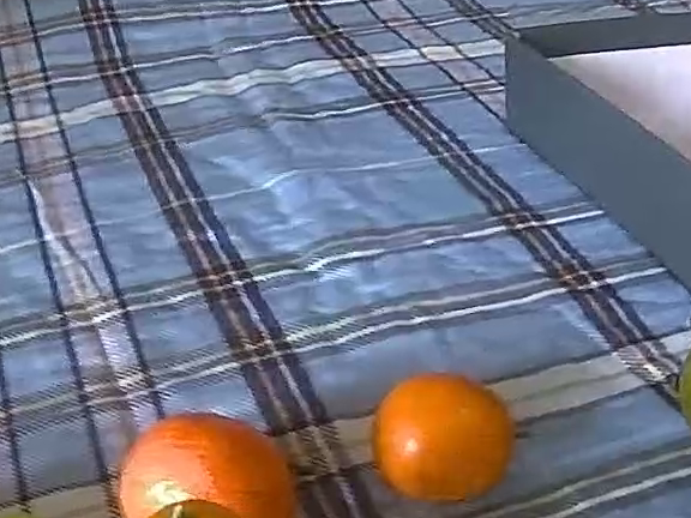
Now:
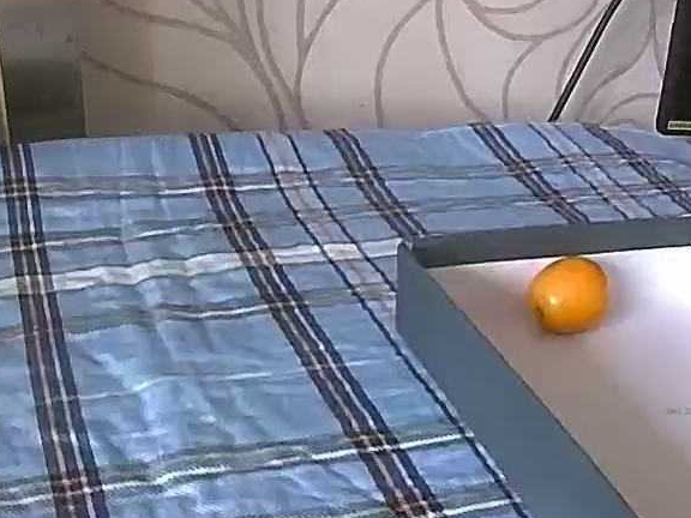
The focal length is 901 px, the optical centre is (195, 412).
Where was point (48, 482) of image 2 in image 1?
[194, 280]
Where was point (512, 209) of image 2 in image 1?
[599, 11]
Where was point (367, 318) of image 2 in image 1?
[481, 110]
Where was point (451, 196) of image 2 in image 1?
[535, 2]
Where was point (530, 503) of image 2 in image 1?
[690, 266]
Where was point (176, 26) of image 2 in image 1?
out of view
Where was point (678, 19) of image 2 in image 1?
out of view
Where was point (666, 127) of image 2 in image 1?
out of view
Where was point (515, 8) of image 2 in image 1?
out of view
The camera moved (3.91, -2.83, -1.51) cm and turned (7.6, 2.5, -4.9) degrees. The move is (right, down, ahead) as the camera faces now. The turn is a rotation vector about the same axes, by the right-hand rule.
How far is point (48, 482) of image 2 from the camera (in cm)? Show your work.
Match in image 1: (194, 280)
Lens distortion: small
Without the rotation = (194, 280) rotated by (-7.6, -2.5, 4.9) degrees = (161, 399)
Disparity in x = 161 − 48 = 113 px
Pixels from centre = 161 − 195 = -34 px
Depth = (focal length × move right − pixels from centre × move ahead) / disparity = (901 × 3.91 − (-34) × (-1.51)) / 113 = (3522.91 − 51.34) / 113 = 3471.57 / 113 = 30.7 cm
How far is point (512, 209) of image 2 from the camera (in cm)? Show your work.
Match in image 1: (599, 11)
Lens distortion: too large to triangulate
Depth by eye ≈ 46.2 cm
